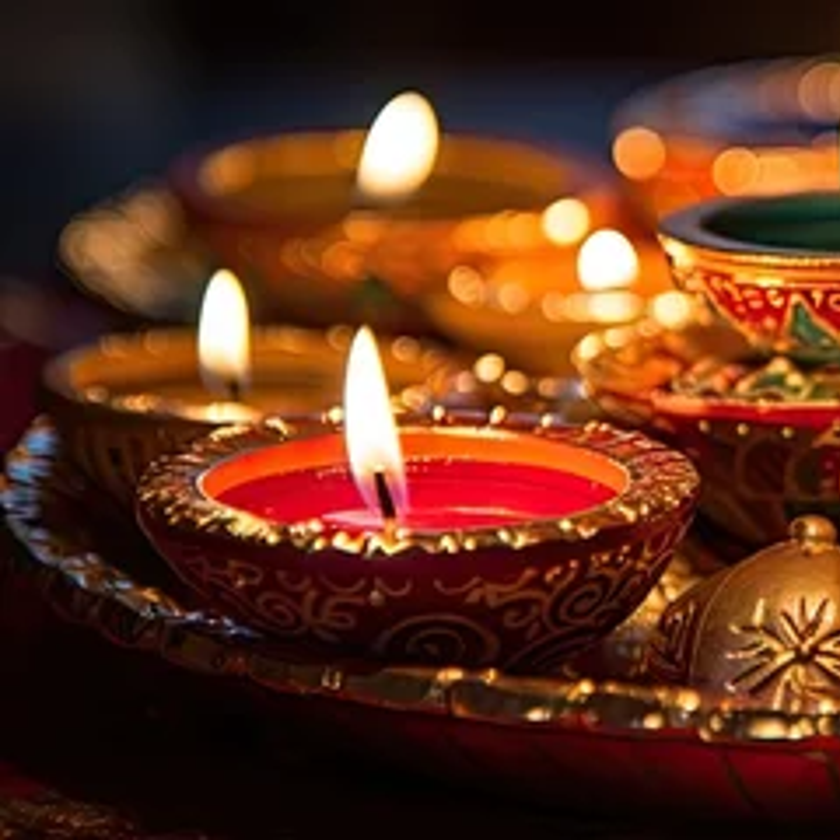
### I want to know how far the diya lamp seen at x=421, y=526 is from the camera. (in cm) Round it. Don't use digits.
Sixty-six centimetres.

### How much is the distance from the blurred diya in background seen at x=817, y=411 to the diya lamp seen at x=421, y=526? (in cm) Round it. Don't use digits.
Seven centimetres.

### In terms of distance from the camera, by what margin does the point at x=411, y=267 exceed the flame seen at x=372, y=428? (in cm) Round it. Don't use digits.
Twenty-two centimetres.

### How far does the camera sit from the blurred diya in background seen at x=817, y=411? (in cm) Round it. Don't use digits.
Seventy centimetres.

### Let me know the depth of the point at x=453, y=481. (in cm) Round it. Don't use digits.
Sixty-eight centimetres.

